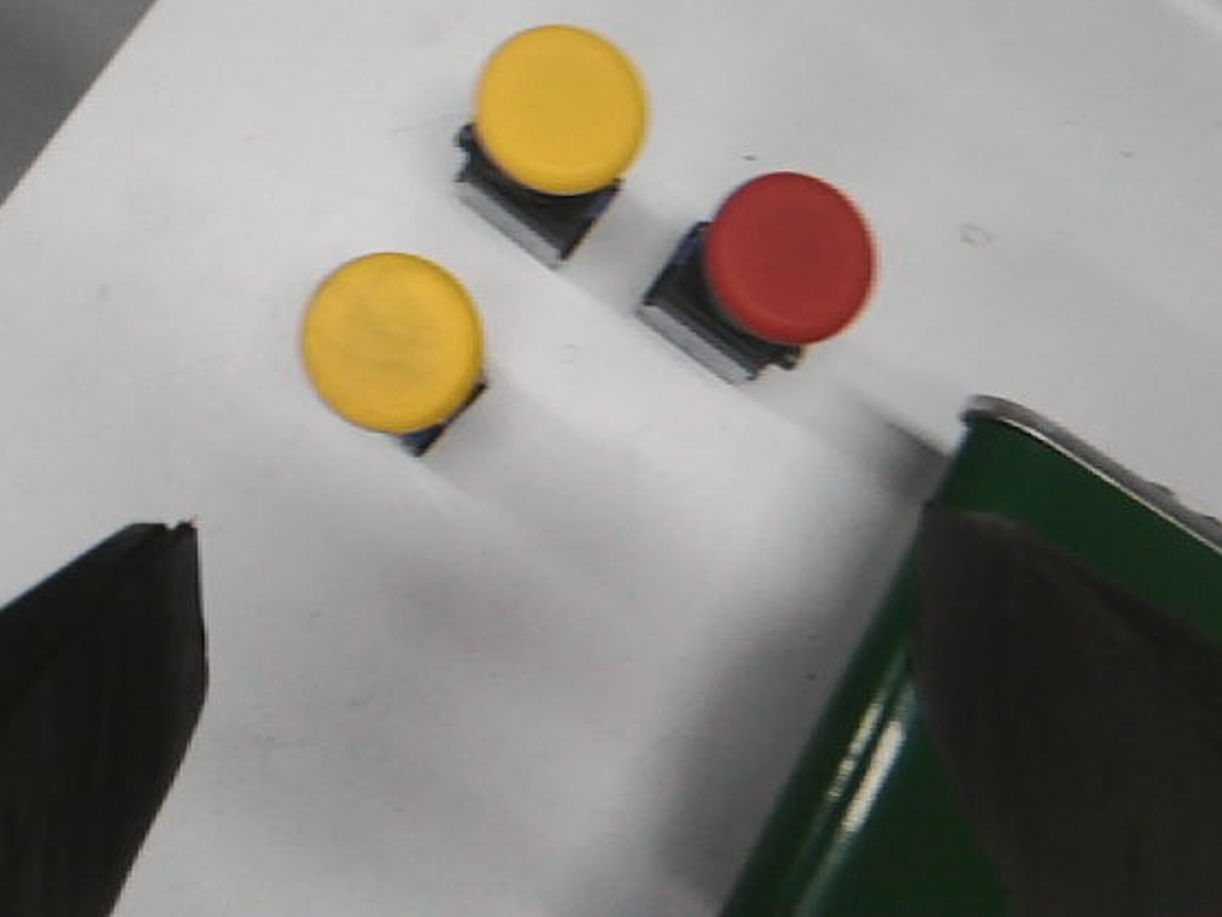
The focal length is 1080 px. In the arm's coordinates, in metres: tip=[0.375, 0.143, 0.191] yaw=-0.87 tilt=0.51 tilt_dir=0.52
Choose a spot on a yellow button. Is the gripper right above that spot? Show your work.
Yellow button: at (559, 119)
Where the gripper would land: (465, 559)
Error right in the picture ≈ 0.011 m
Error up in the picture ≈ 0.099 m
Picture right, in the arm's axes = (cos(yaw), sin(yaw)) = (cos(-0.87), sin(-0.87)) = (0.645, -0.764)
Picture up, in the arm's axes = (-sin(yaw), cos(yaw)) = (0.764, 0.645)
Move = error right * picture right + error up * picture up = 0.011 * (0.645, -0.764) + 0.099 * (0.764, 0.645) = (0.083, 0.055) m
Target = tip + move = (0.375, 0.143) + (0.083, 0.055) = (0.458, 0.198) m
Distance to move = sqrt(0.083^2 + 0.055^2) = 0.100 m
Lined up (within 0.02 m)? 0.100 >= 0.02, so no
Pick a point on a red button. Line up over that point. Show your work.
Red button: at (787, 247)
Where the gripper would land: (465, 559)
Error right in the picture ≈ 0.063 m
Error up in the picture ≈ 0.073 m
Picture right, in the arm's axes = (cos(yaw), sin(yaw)) = (cos(-0.87), sin(-0.87)) = (0.645, -0.764)
Picture up, in the arm's axes = (-sin(yaw), cos(yaw)) = (0.764, 0.645)
Move = error right * picture right + error up * picture up = 0.063 * (0.645, -0.764) + 0.073 * (0.764, 0.645) = (0.096, -0.001) m
Target = tip + move = (0.375, 0.143) + (0.096, -0.001) = (0.471, 0.142) m
Distance to move = sqrt(0.096^2 + (-0.001)^2) = 0.096 m
Lined up before moving (within 0.02 m)? 0.096 >= 0.02, so no
